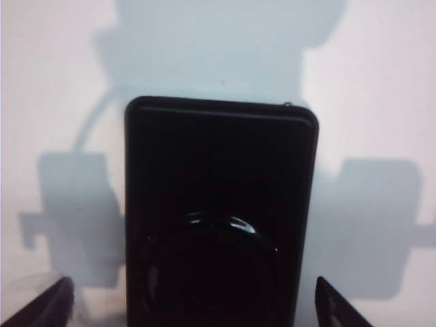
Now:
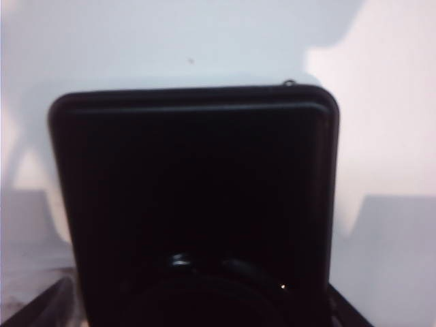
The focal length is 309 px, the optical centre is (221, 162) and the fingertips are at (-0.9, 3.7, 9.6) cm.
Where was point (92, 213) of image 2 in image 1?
[145, 177]
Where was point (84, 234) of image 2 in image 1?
[137, 191]
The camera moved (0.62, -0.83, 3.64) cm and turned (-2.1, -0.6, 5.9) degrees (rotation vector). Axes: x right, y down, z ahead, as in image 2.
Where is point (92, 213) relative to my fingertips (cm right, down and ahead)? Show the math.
In image 1: (145, 177)
Lens distortion: small
Corrected for the turn = (145, 177) rotated by (2.1, 0.6, -5.9) degrees = (150, 173)
Parallax in x = 150 - 92 = 58 px
Pixels from centre = 150 - 221 = -71 px
Depth = (focal length * move right - pixels from centre * move ahead) / parallax = (309 * 0.62 - (-71) * 3.64) / 58 = (191.58 - (-258.44)) / 58 = 450.02 / 58 = 7.8 cm
Right of the camera = (x - centre x) * depth / focal length = (92 - 221) * 7.8 / 309 = -3.3 cm
Down from the camera = (y - centre y) * depth / focal length = (213 - 162) * 7.8 / 309 = 1.3 cm
Offset = (right, down, depth) - fingertips = (-3.3, 1.3, 7.8) - (-0.9, 3.7, 9.6) = (-2.4, -2.4, -1.8) cm
If I closed now, would that point be between the fingertips? no
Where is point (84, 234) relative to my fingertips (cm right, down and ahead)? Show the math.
In image 1: (137, 191)
Lens distortion: small
Corrected for the turn = (137, 191) rotated by (2.1, 0.6, -5.9) degrees = (144, 188)
Parallax in x = 144 - 84 = 60 px
Pixels from centre = 144 - 221 = -77 px
Depth = (focal length * move right - pixels from centre * move ahead) / parallax = (309 * 0.62 - (-77) * 3.64) / 60 = (191.58 - (-280.28)) / 60 = 471.86 / 60 = 7.9 cm
Right of the camera = (x - centre x) * depth / focal length = (84 - 221) * 7.9 / 309 = -3.5 cm
Down from the camera = (y - centre y) * depth / focal length = (234 - 162) * 7.9 / 309 = 1.8 cm
Offset = (right, down, depth) - fingertips = (-3.5, 1.8, 7.9) - (-0.9, 3.7, 9.6) = (-2.6, -1.9, -1.7) cm
If I closed now, would that point be between the fingertips? no
